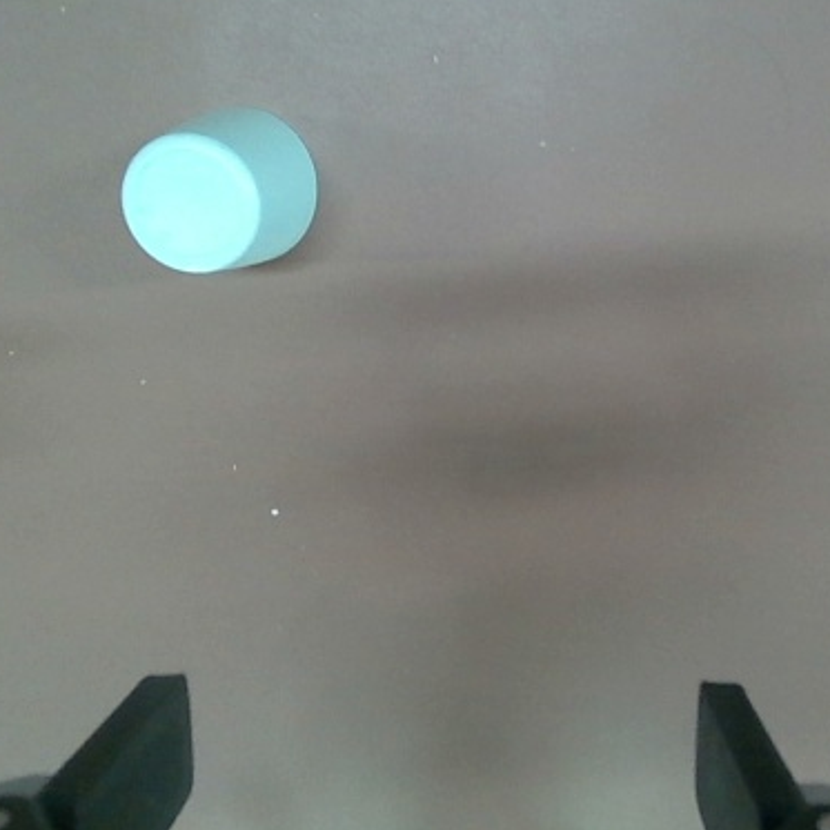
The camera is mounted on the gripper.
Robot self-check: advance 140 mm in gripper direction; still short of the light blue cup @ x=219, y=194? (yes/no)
Yes.
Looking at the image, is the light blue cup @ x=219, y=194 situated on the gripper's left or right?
Left.
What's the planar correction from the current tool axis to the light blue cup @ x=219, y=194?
Left by 104 mm, up by 116 mm.
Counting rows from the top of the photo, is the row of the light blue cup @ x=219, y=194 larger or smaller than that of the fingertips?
Smaller.
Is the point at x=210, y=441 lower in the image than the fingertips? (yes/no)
No.
